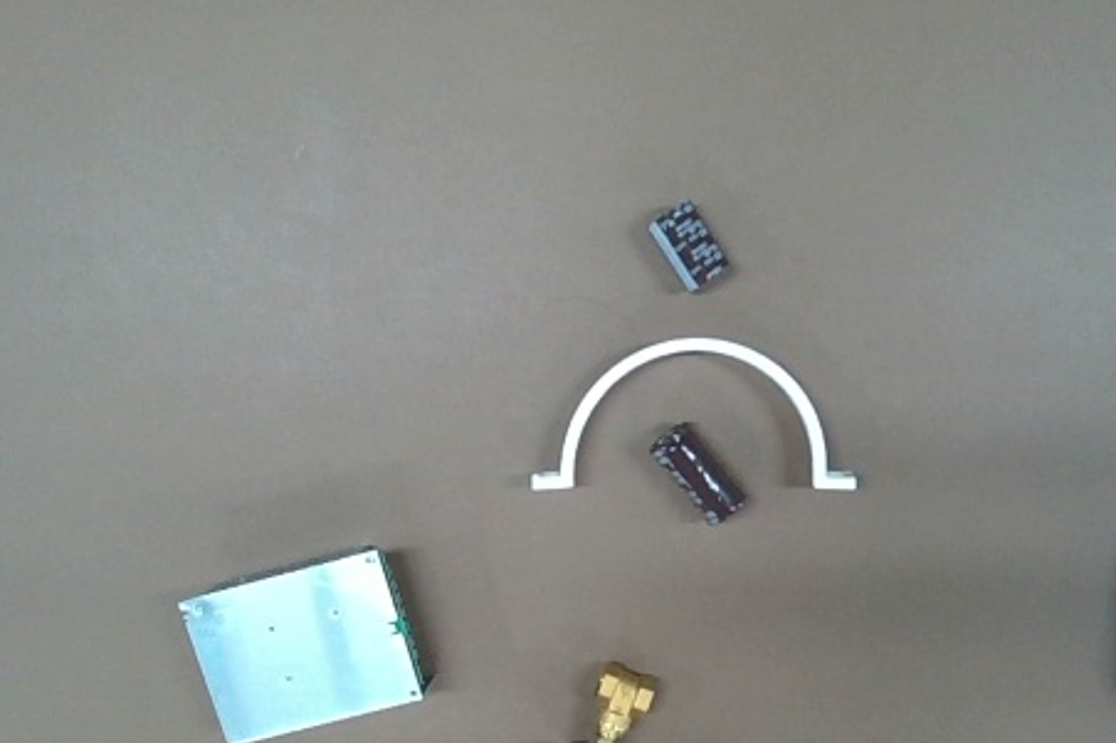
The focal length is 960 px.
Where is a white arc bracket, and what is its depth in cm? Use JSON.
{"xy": [554, 480], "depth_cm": 58.5}
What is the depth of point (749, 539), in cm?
61.3
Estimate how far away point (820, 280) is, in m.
0.588
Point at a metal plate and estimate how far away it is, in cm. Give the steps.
Pixel: (302, 647)
Opposite edges: (205, 677), (407, 620)
Size in pixels = √((407 − 205)² + (677 − 620)²) = 210 px
Physical size ≈ 13.3 cm
Depth = focal length × physical size ÷ size in pixels = 960 × 13.3 ÷ 210 = 60.8 cm
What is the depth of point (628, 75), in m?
0.572
